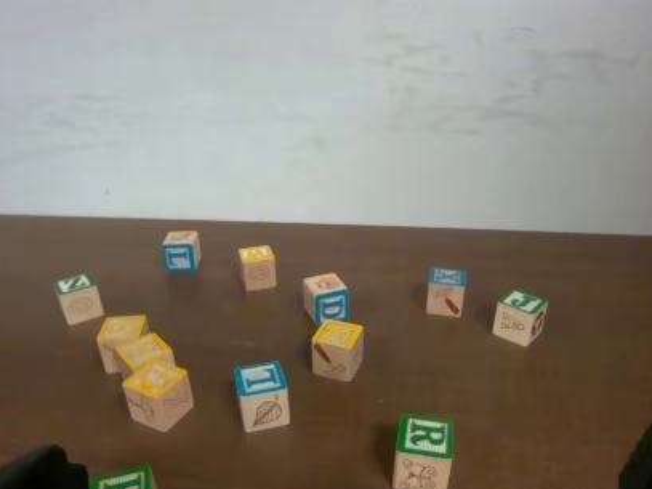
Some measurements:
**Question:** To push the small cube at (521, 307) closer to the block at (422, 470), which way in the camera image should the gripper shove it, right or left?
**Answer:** left

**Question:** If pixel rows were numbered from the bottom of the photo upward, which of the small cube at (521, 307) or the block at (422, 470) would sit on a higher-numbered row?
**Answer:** the small cube

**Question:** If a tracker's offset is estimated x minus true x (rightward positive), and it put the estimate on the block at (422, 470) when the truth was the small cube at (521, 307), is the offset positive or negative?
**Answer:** negative

